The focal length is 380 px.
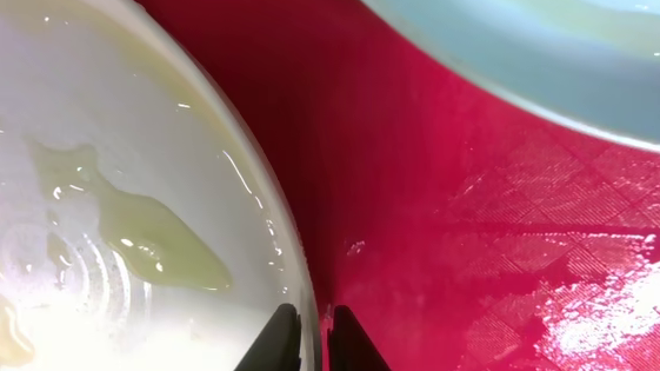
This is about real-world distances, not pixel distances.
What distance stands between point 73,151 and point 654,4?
132mm

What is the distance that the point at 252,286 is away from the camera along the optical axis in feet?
0.34

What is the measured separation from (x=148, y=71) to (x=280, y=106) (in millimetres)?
33

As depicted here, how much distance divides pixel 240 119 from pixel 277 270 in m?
0.04

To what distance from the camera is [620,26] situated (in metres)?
0.07

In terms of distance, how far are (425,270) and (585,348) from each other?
0.04 metres

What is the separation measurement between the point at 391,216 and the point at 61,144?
0.09 metres

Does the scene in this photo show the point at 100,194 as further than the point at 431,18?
Yes

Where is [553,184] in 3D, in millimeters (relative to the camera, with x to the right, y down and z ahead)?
(47, 0, 82)

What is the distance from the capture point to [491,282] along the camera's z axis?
9.2 centimetres

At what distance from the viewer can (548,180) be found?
0.08 metres

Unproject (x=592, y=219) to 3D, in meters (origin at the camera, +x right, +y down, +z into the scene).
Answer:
(0.055, 0.007, 0.083)

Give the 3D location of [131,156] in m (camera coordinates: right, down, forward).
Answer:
(-0.052, -0.008, 0.098)

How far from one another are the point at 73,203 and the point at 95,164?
16 millimetres

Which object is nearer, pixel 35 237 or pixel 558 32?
pixel 558 32

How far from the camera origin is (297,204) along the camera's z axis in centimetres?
9.4

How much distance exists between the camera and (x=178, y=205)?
0.10m

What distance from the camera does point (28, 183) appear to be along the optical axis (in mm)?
107

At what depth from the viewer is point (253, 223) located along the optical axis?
97 mm

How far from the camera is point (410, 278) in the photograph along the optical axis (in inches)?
3.76
